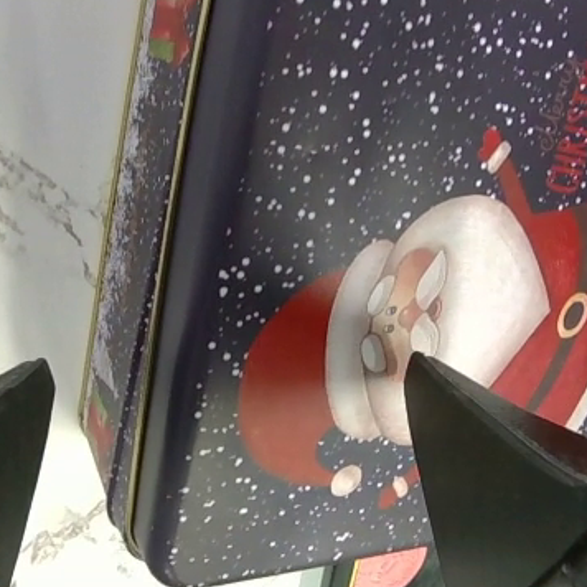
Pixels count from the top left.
For the next grasp on the pink cookie, shift left or shift right? Right.
